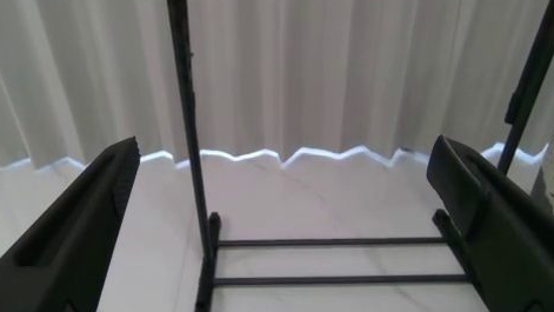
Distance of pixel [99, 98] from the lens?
1.41 m.

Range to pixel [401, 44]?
1.35 m.

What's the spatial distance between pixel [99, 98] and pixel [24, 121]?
0.29 m.

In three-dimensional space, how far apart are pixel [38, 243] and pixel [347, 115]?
1.42 m.

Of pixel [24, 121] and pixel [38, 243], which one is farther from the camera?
Pixel [24, 121].

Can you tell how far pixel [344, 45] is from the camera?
1.36 m.

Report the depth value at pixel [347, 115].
1.50 m.

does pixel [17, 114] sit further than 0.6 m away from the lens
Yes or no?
Yes.

